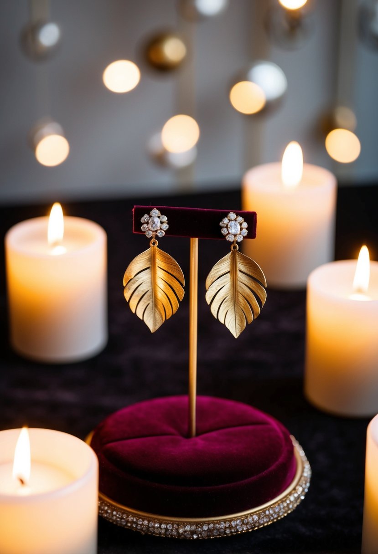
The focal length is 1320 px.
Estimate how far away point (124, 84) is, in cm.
96.1
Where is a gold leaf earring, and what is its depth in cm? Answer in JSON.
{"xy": [235, 281], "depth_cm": 62.3}
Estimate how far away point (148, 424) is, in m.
0.671
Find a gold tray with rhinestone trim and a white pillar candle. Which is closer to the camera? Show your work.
Gold tray with rhinestone trim: pixel (213, 523), depth ≈ 62.4 cm
White pillar candle: pixel (57, 289), depth ≈ 78.4 cm
Depths: 62.4 < 78.4
Answer: gold tray with rhinestone trim
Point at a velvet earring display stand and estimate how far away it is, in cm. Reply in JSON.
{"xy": [198, 453], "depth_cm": 64.4}
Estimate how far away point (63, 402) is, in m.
0.737
